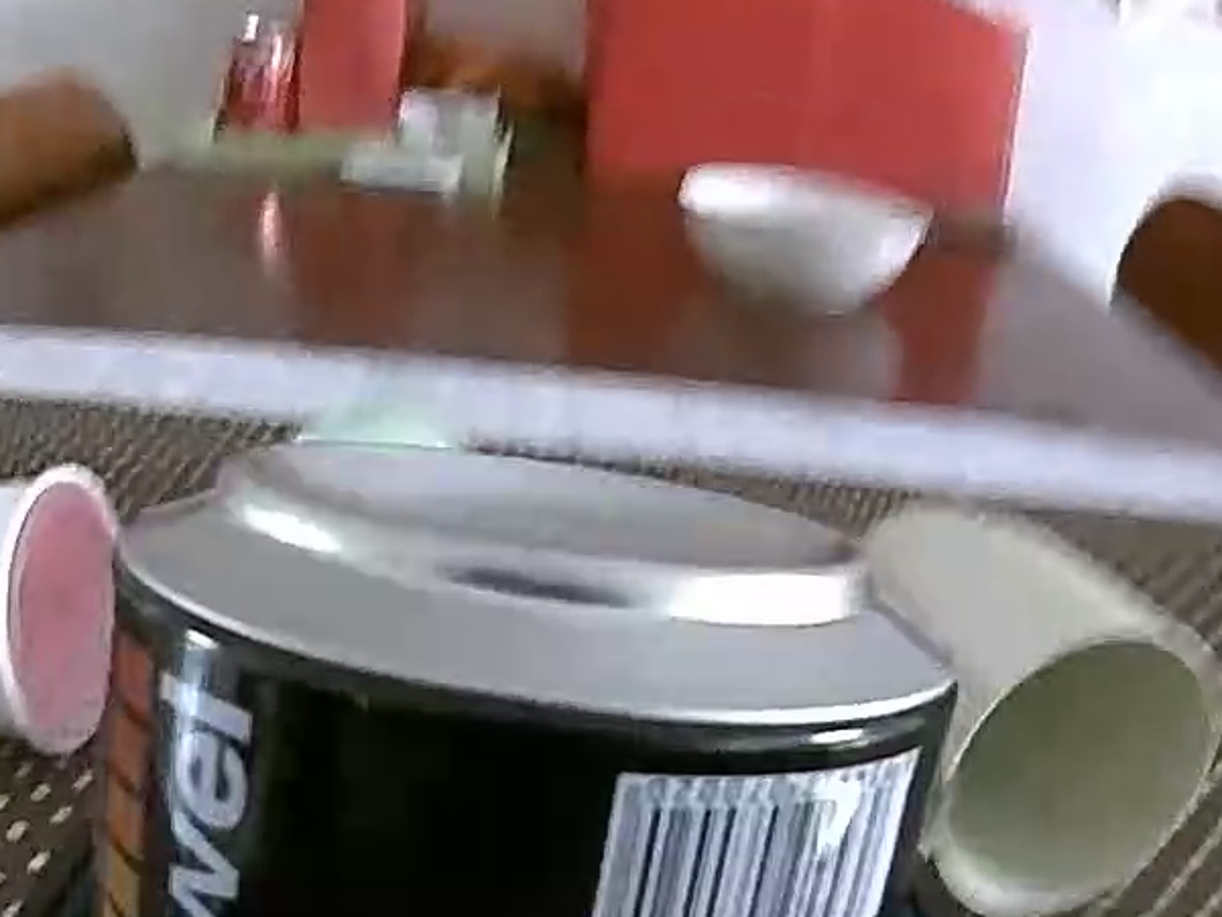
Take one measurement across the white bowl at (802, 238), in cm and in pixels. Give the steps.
Physical span ≈ 15.2 cm
Opposite edges: (682, 203), (905, 267)
Span in the image = √((905 - 682)² + (267 - 203)²) = 232 px
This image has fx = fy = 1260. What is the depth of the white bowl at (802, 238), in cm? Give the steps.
Depth = focal length × physical span / span in the image = 1260 × 15.2 / 232 = 82.6 cm
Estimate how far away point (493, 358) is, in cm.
63.3
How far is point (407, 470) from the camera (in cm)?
9.8
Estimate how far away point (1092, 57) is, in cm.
121.2
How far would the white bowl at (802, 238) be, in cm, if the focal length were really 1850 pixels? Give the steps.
Depth = focal length × physical span / span in the image = 1850 × 15.2 / 232 = 121.2 cm
